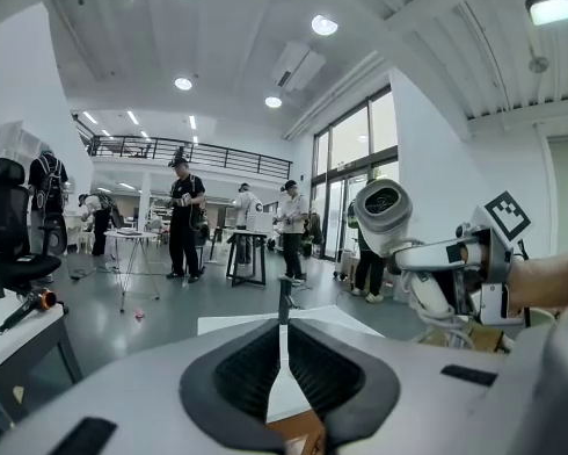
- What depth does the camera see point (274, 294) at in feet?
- 6.8 ft
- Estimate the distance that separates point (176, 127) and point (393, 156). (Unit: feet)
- 23.9 ft
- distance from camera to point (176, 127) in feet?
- 18.7 ft
